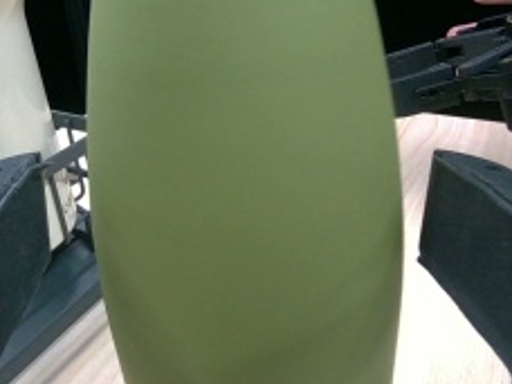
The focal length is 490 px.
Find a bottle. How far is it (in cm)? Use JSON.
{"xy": [245, 165], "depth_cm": 7.7}
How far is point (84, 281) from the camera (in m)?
0.298
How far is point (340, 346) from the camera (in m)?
0.090
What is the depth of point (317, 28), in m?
0.076
